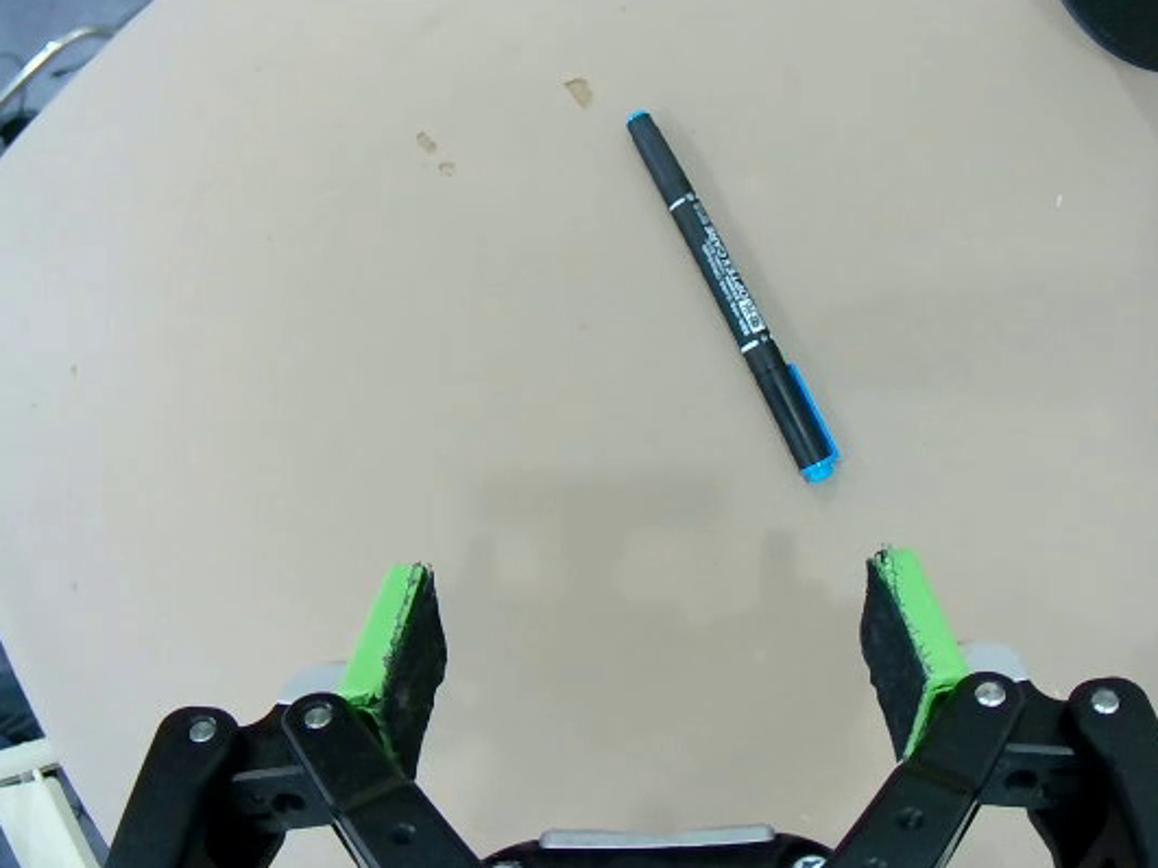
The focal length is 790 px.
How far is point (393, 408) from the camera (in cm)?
26.3
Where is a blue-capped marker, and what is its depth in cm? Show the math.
Position in the image: (779, 378)
Endpoints: (643, 113), (828, 476)
Size in pixels = sqrt((828 - 643)^2 + (476 - 113)^2) = 407 px
Physical size: about 13.1 cm
Distance from the camera = focal length * physical size / size in pixels = 790 * 13.1 / 407 = 25.4 cm
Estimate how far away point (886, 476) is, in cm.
23.7
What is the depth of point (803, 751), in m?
0.231
